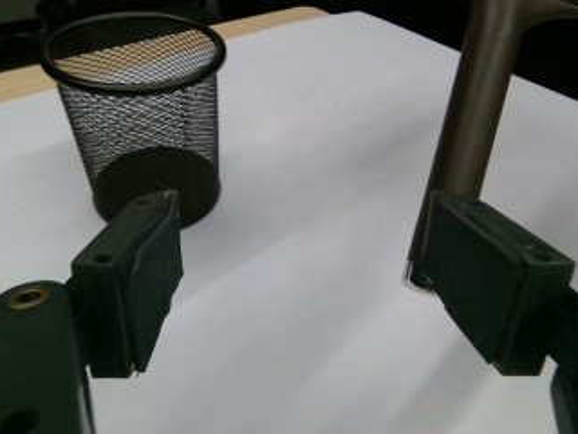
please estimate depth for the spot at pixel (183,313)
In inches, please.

7.8 in

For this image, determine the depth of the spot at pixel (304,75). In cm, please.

40.0 cm

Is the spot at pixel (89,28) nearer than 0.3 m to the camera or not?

yep

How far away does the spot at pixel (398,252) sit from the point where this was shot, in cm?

24.6 cm

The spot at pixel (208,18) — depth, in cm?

104.7 cm

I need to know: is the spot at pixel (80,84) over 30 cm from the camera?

nope

